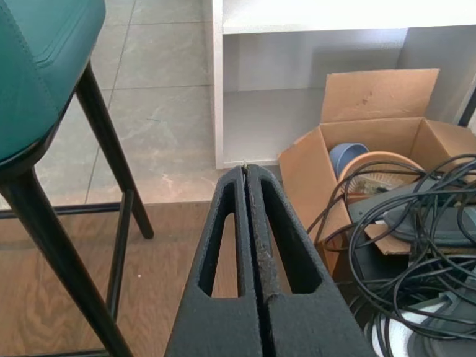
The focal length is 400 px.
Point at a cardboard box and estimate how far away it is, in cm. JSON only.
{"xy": [375, 100], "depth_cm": 87.6}
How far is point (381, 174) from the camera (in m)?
0.892
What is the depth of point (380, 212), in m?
0.708
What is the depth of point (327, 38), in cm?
111.8
